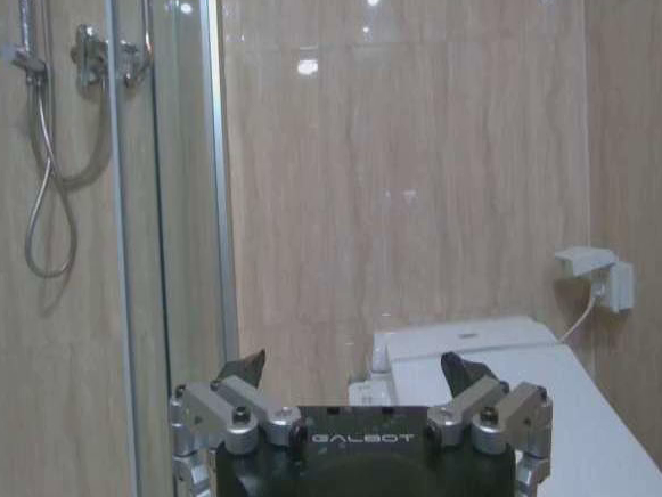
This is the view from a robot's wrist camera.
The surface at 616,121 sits 94 centimeters from the camera.
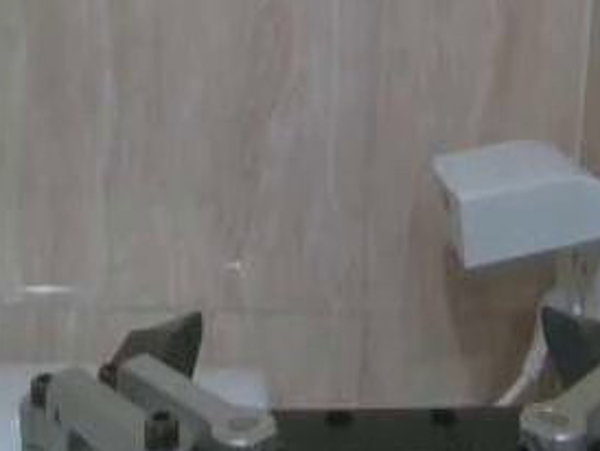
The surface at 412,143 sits 57 centimeters from the camera.
